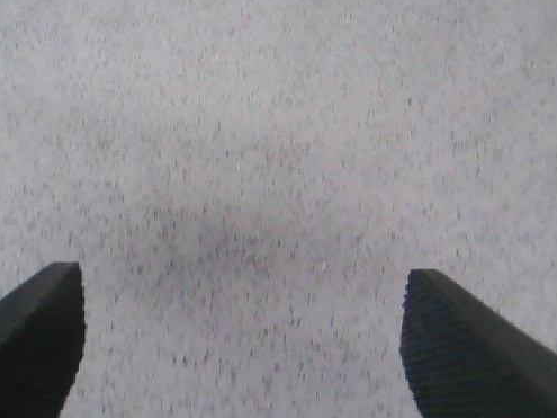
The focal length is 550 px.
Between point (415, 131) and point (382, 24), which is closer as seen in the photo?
point (415, 131)

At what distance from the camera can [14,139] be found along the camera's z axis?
1.236ft

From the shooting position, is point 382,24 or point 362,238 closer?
point 362,238

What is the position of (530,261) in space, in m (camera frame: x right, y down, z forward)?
(0.158, 0.033, 0.365)

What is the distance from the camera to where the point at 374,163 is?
38.9 cm

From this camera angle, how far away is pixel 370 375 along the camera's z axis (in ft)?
1.063

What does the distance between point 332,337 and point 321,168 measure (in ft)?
0.377

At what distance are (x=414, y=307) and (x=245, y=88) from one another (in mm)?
319

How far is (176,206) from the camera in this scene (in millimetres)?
362

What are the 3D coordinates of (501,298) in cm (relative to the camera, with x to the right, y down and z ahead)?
(13.5, 5.3, 35.2)

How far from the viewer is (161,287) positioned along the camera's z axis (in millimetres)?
337

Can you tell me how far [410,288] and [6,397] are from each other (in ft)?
0.260

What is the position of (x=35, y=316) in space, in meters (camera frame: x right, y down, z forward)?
(-0.040, 0.018, 0.091)

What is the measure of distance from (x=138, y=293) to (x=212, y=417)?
0.270 feet

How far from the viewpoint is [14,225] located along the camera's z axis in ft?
1.140

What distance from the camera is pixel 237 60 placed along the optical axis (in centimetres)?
42.4

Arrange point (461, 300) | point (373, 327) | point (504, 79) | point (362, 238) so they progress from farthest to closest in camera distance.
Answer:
point (504, 79) > point (362, 238) > point (373, 327) > point (461, 300)

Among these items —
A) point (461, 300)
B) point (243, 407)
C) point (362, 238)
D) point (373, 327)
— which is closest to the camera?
point (461, 300)

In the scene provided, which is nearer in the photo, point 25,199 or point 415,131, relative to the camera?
point 25,199

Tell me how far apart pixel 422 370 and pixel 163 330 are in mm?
236

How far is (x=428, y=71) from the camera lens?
0.432 metres

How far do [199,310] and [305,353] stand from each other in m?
0.066

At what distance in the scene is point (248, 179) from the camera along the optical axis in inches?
14.78
